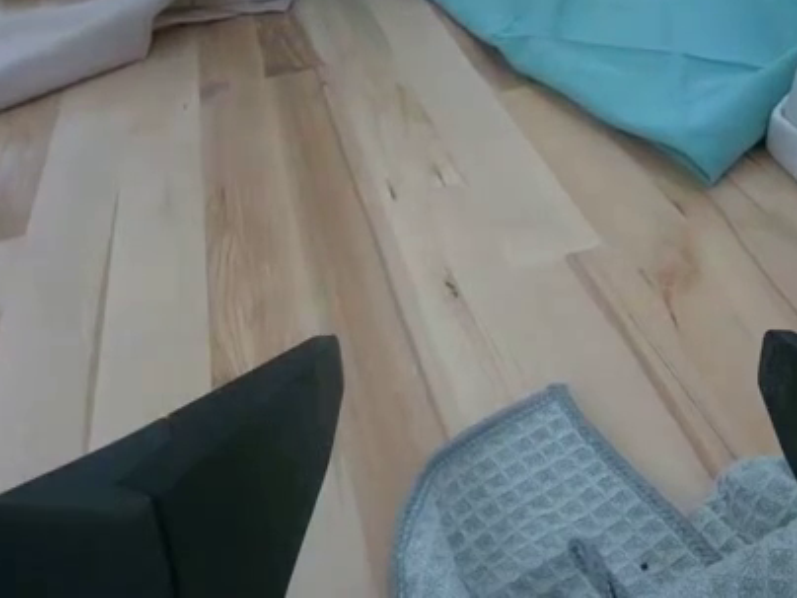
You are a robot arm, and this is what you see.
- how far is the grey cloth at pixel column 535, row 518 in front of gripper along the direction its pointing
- The grey cloth at pixel column 535, row 518: 5 cm.
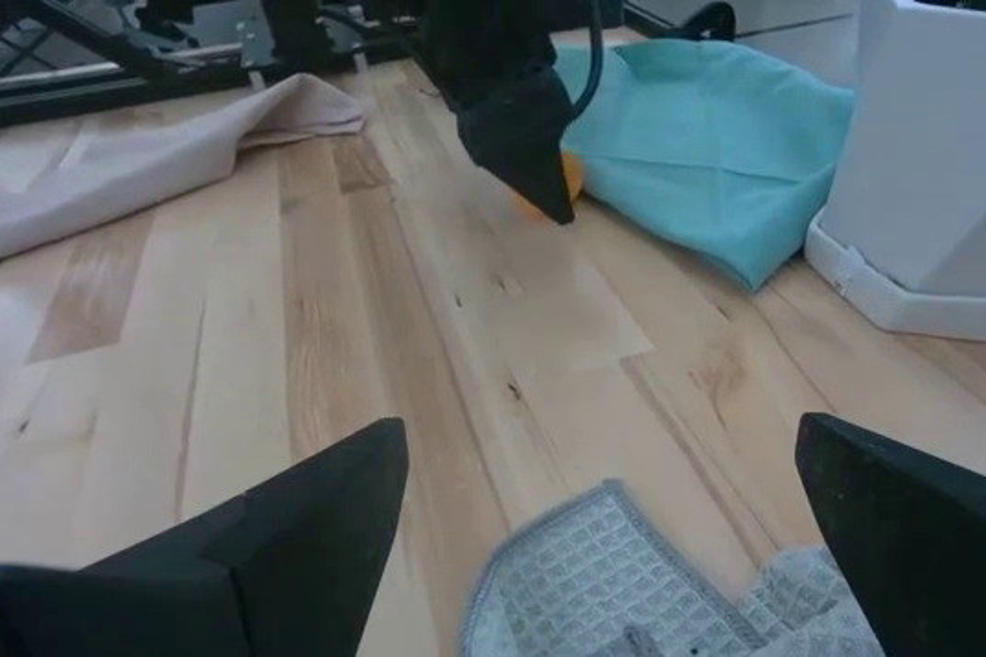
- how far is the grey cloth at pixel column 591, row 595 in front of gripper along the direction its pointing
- The grey cloth at pixel column 591, row 595: 5 cm.
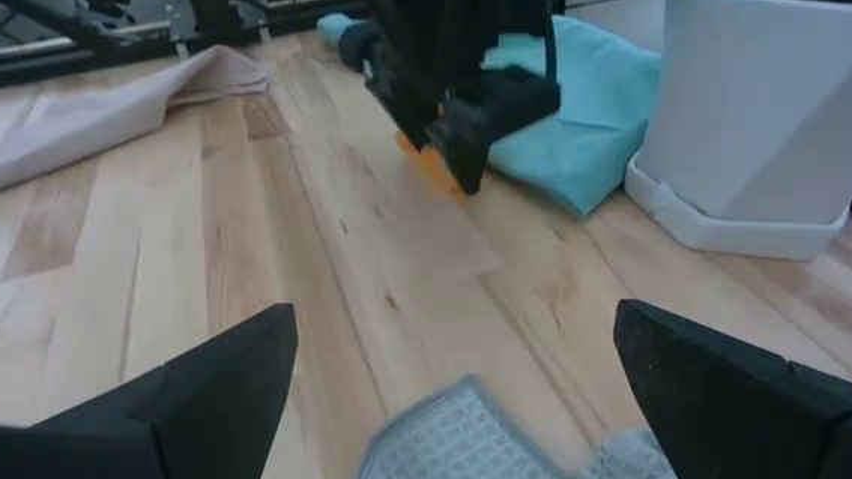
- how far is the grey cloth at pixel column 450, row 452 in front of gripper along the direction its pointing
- The grey cloth at pixel column 450, row 452: 6 cm.
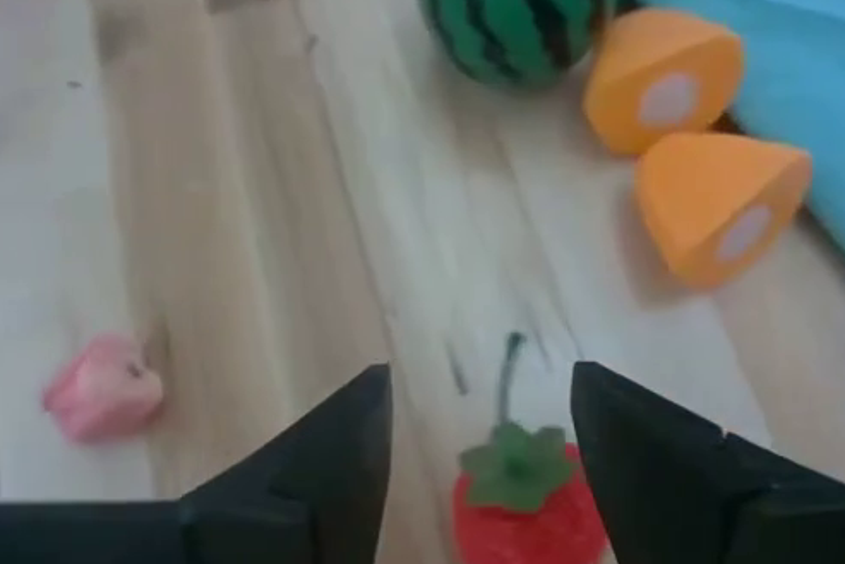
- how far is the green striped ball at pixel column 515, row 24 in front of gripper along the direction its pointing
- The green striped ball at pixel column 515, row 24: 8 cm.
